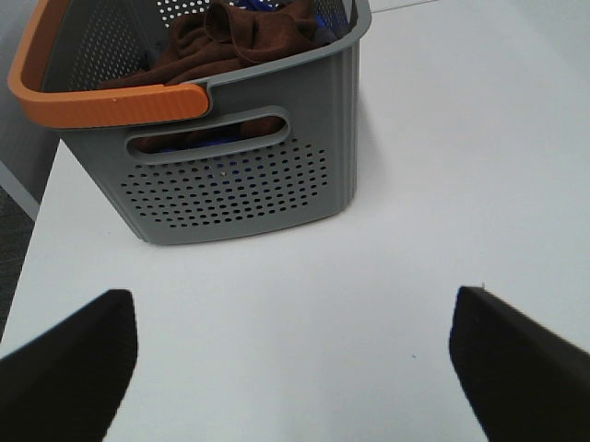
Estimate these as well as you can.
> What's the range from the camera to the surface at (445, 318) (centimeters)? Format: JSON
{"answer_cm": 37.4}
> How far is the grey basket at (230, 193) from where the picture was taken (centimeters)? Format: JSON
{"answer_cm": 38.7}
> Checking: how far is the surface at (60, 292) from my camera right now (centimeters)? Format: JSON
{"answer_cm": 43.7}
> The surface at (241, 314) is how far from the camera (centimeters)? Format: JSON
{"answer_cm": 39.8}
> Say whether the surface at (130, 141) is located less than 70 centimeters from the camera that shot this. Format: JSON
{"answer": true}
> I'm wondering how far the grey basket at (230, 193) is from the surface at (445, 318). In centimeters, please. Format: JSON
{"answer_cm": 20.5}
